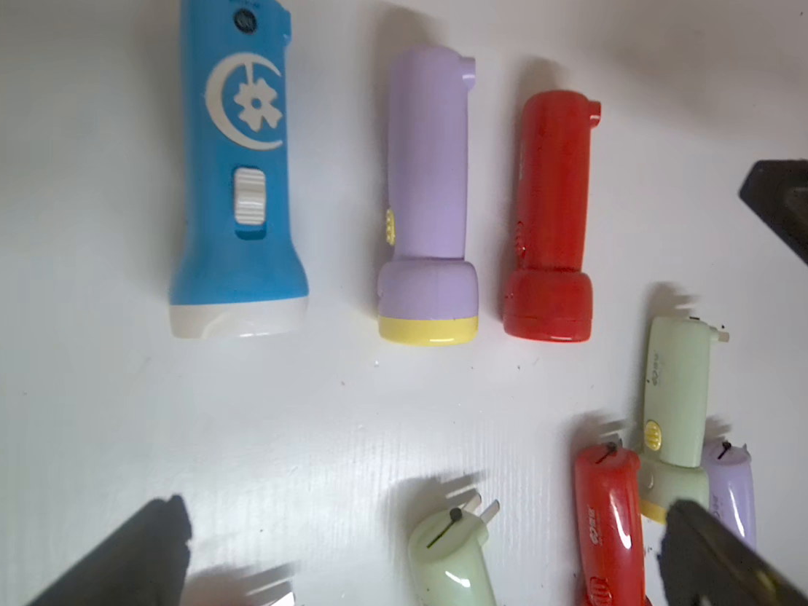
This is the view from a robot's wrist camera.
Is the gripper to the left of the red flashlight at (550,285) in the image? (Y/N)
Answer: Y
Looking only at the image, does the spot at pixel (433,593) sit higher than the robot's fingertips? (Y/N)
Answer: N
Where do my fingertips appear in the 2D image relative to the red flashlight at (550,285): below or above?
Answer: below
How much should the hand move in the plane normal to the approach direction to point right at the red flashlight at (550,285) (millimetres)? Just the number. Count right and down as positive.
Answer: [63, 37]
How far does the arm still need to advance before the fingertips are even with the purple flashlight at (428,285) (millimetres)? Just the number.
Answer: 114
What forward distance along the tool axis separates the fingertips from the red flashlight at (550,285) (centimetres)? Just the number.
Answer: 15
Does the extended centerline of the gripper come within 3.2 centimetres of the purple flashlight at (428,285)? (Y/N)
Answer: Y
